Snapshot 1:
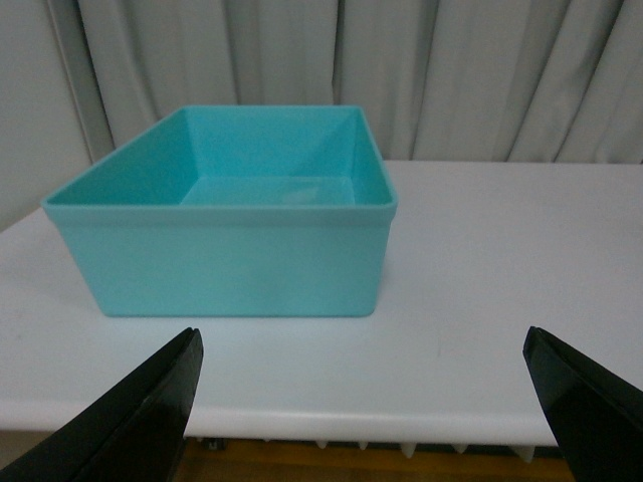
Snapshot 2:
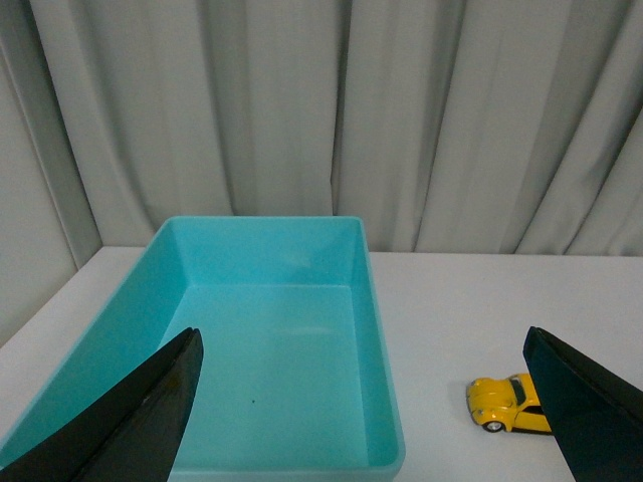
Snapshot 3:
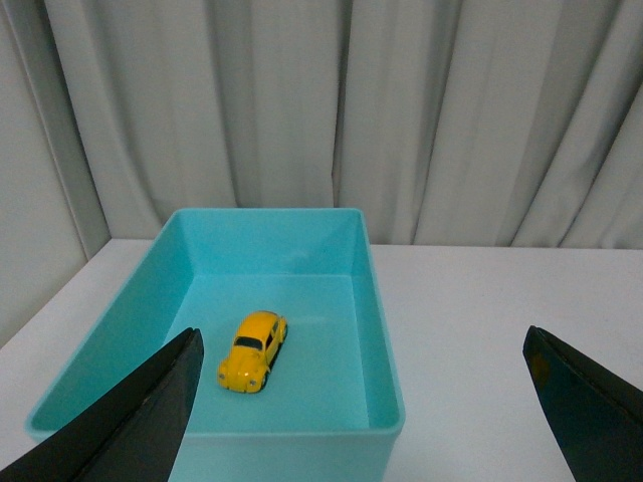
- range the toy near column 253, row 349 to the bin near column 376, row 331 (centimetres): 12.1
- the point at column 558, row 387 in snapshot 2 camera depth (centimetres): 8.8
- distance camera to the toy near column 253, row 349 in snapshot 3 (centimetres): 37.6
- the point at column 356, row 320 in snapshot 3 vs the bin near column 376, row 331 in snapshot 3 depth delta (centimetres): 13.8
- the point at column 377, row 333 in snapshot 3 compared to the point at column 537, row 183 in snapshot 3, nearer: point at column 377, row 333 in snapshot 3
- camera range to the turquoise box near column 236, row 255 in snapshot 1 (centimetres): 29.4
